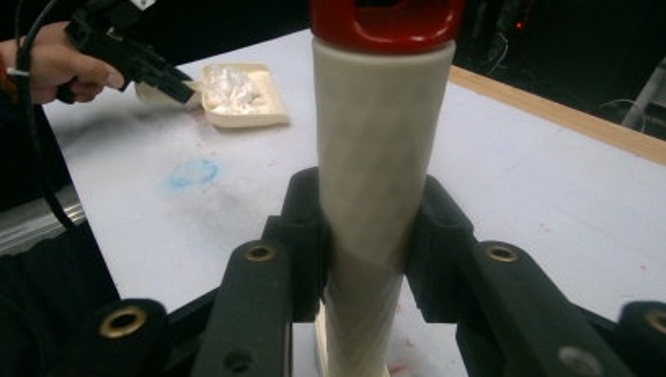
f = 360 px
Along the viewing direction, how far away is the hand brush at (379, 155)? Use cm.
6.9
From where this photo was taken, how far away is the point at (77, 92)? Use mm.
398
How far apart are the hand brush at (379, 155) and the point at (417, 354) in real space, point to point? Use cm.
19.5
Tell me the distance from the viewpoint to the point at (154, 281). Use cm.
27.8
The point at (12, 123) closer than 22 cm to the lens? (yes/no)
no
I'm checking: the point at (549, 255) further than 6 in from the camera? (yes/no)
yes
